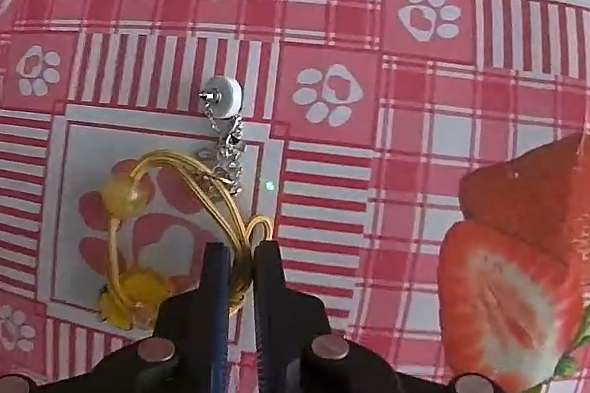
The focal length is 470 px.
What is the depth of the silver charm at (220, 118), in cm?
13.7
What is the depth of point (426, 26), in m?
0.129
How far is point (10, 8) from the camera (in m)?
0.158
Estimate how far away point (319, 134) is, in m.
0.133
